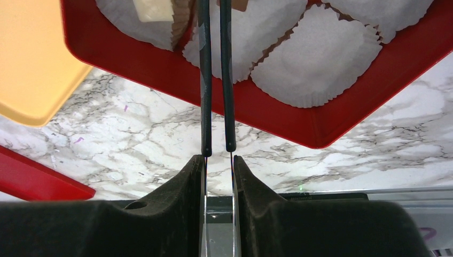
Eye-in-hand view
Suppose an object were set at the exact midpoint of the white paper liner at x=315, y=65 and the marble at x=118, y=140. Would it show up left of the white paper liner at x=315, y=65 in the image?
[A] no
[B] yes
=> B
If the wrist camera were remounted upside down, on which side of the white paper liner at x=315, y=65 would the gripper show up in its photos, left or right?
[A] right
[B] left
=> A
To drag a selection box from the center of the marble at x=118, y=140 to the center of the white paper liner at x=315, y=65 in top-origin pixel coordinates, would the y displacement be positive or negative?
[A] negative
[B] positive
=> A
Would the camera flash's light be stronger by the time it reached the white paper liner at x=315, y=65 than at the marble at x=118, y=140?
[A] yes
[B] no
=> A
